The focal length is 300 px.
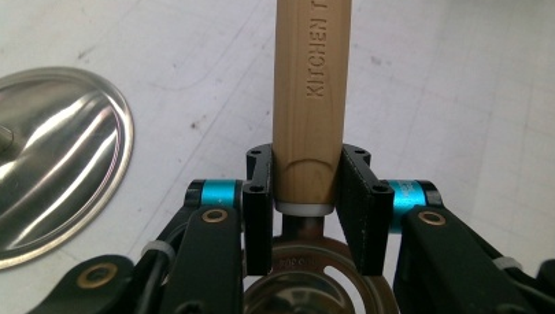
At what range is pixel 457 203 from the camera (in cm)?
18.2

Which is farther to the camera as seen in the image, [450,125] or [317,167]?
[450,125]

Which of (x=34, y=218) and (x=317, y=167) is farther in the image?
(x=34, y=218)

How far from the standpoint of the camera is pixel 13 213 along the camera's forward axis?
0.571 ft

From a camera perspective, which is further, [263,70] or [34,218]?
[263,70]

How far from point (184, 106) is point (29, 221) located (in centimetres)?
11.6

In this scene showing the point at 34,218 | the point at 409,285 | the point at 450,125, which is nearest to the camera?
the point at 409,285

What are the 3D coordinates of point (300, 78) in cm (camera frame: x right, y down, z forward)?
(0.7, -2.4, 9.1)

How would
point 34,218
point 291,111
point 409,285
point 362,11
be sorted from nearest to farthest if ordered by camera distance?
point 409,285 → point 291,111 → point 34,218 → point 362,11

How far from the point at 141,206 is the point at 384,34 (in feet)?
0.730

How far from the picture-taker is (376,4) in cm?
25.6

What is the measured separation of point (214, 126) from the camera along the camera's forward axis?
0.675 feet

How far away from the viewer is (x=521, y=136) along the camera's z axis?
0.201 meters

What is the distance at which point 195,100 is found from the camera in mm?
215

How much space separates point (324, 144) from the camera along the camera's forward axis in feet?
0.315

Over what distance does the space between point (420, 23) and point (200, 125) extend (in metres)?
0.198

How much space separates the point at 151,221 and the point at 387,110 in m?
0.172

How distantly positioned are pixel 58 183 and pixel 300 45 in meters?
0.180

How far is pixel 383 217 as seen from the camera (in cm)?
7.2

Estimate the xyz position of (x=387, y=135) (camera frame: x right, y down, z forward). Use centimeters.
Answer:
(7.5, -1.5, 20.2)

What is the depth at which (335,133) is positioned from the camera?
0.315ft

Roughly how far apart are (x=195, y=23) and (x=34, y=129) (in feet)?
0.464

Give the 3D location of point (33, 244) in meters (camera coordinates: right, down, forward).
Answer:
(-0.140, 0.050, 0.169)
